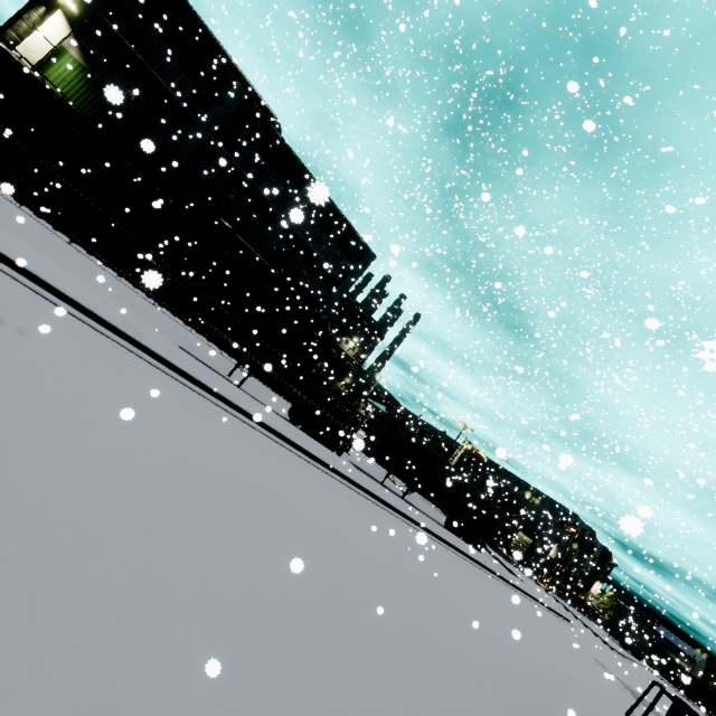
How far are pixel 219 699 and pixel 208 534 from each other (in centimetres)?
211

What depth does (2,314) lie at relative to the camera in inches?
238

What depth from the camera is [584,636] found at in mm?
31703

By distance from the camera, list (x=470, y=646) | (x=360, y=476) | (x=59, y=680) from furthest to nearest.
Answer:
(x=360, y=476)
(x=470, y=646)
(x=59, y=680)

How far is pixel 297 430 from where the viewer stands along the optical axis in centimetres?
1569

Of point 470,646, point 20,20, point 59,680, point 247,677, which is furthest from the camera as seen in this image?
point 20,20

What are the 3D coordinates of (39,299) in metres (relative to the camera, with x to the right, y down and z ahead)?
(-7.10, -1.31, 7.98)

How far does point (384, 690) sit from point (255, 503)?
136 inches

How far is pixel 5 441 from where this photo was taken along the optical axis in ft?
12.0

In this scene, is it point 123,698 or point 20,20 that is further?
point 20,20

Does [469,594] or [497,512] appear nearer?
[469,594]

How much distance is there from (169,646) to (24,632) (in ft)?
3.53

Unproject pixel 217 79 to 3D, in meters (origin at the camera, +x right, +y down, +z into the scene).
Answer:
(-9.77, -19.35, 24.92)

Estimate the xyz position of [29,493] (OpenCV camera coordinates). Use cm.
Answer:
(-305, 126, 333)

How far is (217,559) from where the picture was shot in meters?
4.45

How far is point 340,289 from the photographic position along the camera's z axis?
3353 centimetres

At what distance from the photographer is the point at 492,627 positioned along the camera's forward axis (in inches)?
447

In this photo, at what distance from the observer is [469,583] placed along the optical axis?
14867 mm

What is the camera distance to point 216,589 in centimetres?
398

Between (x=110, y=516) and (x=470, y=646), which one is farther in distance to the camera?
(x=470, y=646)

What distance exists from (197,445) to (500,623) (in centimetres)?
1240

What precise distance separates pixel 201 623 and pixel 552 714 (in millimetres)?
9546

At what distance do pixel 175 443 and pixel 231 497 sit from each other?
143 centimetres
